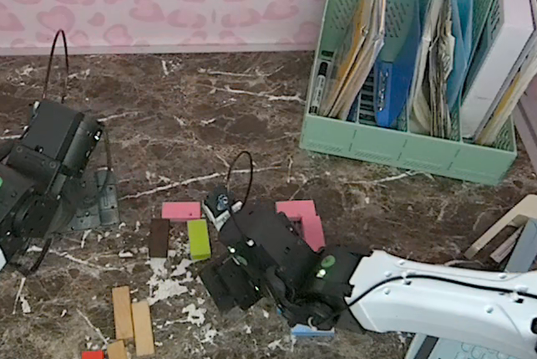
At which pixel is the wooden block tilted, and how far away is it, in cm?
(141, 315), 89.4 cm
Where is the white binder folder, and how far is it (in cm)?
(521, 43), 90.6 cm
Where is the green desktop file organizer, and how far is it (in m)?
(425, 53), 0.932 m
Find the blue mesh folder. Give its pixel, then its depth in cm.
(392, 83), 117.2 cm
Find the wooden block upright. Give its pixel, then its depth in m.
(121, 298), 0.906 m
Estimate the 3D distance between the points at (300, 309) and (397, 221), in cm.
42.3
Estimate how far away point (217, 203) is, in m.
0.77
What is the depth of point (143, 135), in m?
1.11
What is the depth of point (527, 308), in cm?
48.0
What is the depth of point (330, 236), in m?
0.98
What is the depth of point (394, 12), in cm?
113.7
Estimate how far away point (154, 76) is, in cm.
120.7
